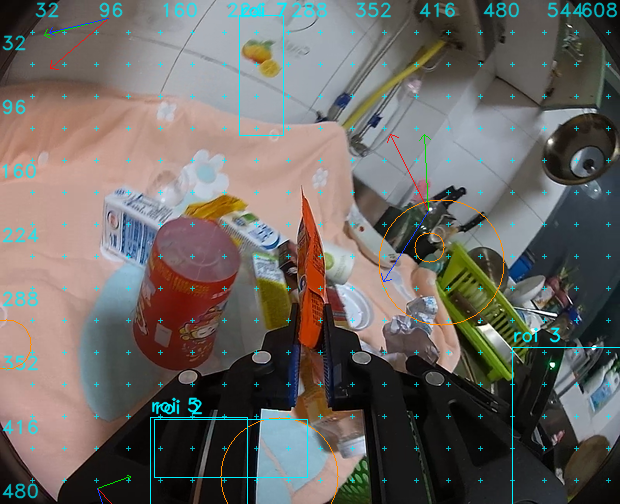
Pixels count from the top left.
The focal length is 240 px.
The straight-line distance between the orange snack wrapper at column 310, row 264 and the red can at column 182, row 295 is 71 millimeters.
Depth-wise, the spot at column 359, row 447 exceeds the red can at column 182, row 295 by 32 millimeters.
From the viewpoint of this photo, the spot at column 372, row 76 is 482 millimeters away.
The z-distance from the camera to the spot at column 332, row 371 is 73 millimeters.
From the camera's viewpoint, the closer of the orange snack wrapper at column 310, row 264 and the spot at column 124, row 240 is the orange snack wrapper at column 310, row 264.
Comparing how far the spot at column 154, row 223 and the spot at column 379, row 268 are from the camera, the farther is the spot at column 379, row 268.
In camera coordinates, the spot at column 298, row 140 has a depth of 477 millimeters.
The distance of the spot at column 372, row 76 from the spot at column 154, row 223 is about 600 millimeters.
